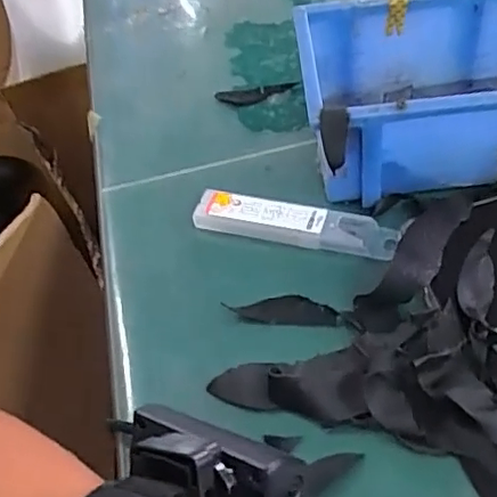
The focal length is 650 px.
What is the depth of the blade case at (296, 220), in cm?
39.7
